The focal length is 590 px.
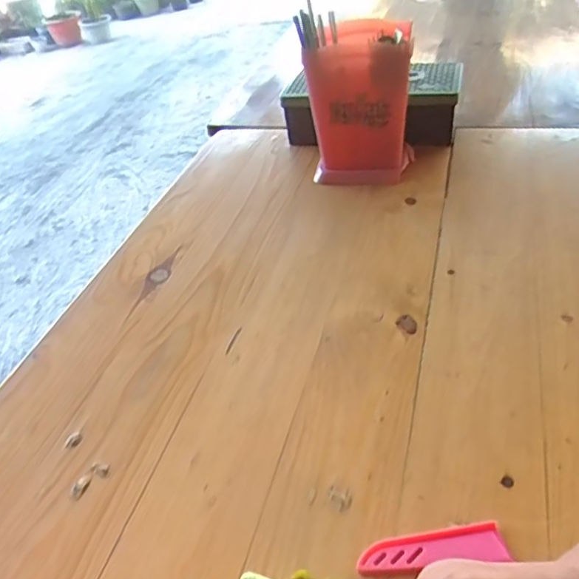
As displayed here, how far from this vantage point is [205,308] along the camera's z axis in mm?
577

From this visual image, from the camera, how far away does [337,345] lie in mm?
517

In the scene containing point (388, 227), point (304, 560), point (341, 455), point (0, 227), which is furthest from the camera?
point (0, 227)

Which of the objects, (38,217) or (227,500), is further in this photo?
(38,217)

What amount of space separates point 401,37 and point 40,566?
621mm

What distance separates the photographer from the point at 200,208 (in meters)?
0.75

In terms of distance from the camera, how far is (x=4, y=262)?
223.4 cm

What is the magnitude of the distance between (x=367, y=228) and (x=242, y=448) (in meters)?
0.31

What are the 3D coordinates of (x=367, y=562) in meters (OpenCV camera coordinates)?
(0.048, 0.166, 0.356)

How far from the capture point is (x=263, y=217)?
0.68 meters

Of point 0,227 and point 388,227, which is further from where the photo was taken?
point 0,227

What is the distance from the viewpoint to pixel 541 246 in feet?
1.85

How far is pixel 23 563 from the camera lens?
38.5 cm

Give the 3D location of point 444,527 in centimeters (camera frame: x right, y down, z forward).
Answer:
(9.7, 15.0, 36.9)

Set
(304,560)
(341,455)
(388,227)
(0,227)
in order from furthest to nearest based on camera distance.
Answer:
(0,227) → (388,227) → (341,455) → (304,560)

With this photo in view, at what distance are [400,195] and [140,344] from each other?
1.117 feet

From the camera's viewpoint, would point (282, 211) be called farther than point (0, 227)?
No

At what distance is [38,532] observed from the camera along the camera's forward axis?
0.40m

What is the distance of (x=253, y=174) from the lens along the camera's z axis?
83.8cm

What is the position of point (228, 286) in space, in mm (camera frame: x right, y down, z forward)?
(-63, -3, 600)

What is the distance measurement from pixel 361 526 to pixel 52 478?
23.2 centimetres

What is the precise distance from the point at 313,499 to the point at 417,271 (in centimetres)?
26.1

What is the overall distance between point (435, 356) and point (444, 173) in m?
0.31
